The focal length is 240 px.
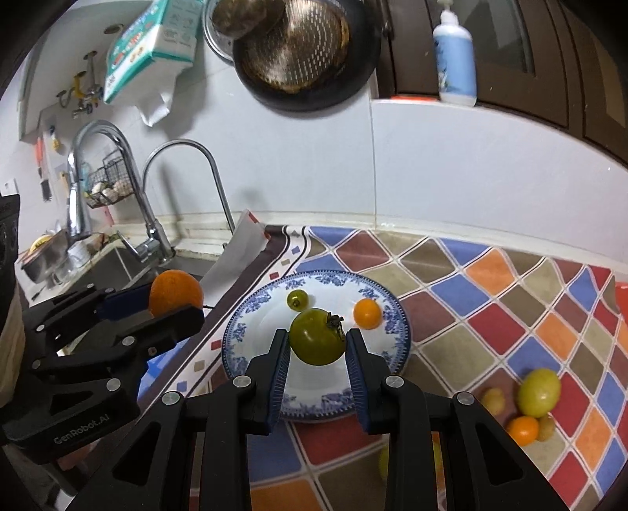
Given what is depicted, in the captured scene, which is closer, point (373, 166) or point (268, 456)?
point (268, 456)

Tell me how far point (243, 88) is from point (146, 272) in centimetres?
47.7

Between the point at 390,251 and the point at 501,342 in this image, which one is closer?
the point at 501,342

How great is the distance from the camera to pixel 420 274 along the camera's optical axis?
34.3cm

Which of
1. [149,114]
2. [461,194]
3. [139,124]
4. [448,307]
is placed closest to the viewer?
[448,307]

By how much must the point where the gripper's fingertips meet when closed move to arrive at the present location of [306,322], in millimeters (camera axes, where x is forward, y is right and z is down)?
(-11, -7, -11)

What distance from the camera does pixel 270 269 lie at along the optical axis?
401mm

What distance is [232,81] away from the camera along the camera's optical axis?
306 mm

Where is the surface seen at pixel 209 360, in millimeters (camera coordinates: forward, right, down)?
(263, -133, 110)

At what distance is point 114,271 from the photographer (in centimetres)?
54.6

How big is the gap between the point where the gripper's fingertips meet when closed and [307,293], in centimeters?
20.7

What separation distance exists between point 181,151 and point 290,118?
289 millimetres

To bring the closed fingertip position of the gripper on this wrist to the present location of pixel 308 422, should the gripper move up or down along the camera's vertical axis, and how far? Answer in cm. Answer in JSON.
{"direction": "down", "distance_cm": 10.5}

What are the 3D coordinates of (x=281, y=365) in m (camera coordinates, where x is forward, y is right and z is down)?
(0.093, -0.015, 0.039)

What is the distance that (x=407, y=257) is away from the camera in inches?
14.37

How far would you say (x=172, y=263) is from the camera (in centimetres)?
51.2

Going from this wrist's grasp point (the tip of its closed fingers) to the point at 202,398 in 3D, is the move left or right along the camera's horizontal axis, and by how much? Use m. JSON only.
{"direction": "left", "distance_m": 0.043}

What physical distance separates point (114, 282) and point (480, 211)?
2.767 feet

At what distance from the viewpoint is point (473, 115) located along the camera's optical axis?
229 mm

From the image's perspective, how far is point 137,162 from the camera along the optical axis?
50.0cm

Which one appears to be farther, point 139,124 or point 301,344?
point 139,124

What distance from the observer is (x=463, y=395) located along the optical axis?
6.5 cm

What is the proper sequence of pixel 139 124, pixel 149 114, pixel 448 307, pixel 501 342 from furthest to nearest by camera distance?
1. pixel 139 124
2. pixel 149 114
3. pixel 448 307
4. pixel 501 342

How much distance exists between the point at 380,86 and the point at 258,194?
301mm

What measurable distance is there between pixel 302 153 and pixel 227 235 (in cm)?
25.8

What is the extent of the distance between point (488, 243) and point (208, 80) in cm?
56.8

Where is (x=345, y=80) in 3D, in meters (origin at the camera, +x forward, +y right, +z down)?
(0.246, 0.036, -0.251)
